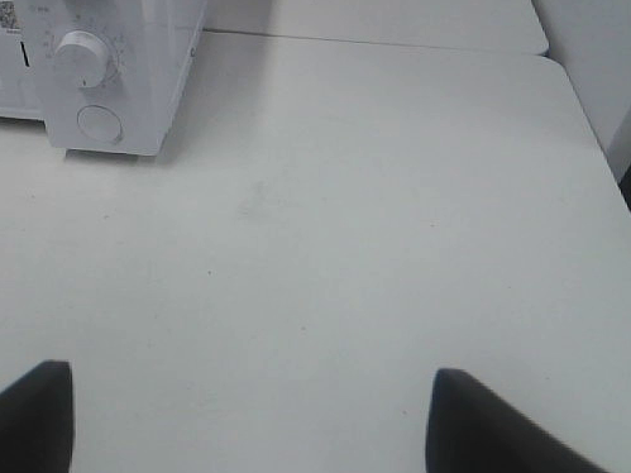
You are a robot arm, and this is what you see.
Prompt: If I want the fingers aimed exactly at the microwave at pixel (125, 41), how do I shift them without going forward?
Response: 8.7 cm left, then 4.6 cm up

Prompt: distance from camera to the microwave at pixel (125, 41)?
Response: around 45.4 cm

